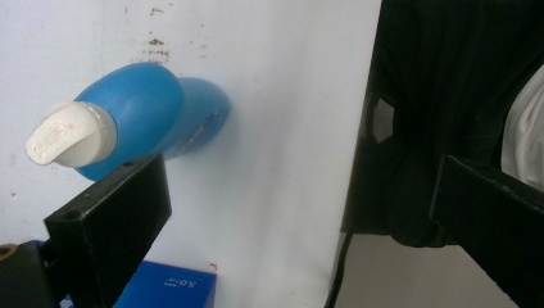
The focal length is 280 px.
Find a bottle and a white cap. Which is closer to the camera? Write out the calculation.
Bottle: at (144, 112), depth ≈ 16.0 cm
White cap: at (72, 140), depth ≈ 13.3 cm
Depths: 13.3 < 16.0
Answer: white cap
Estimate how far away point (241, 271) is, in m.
0.35
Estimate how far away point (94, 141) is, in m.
0.14
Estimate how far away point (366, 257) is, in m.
1.01
